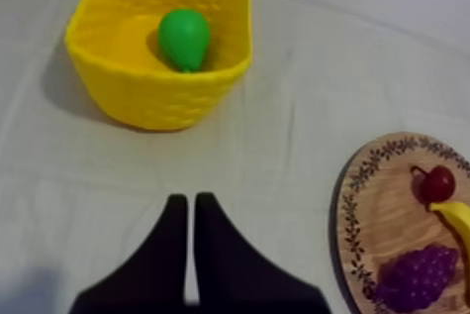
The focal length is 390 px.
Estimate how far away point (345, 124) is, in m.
0.500
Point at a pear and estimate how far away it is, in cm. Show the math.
Location: (185, 40)
Edge pixels: (157, 41), (209, 41)
Apparent size = 209 - 157 = 52 px
True size ~ 6.6 cm
Distance from the camera = focal length * true size / apparent size = 390 * 6.6 / 52 = 49.5 cm
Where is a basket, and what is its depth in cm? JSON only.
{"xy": [150, 98], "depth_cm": 38.5}
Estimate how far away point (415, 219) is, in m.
0.429
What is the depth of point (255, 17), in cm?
58.1
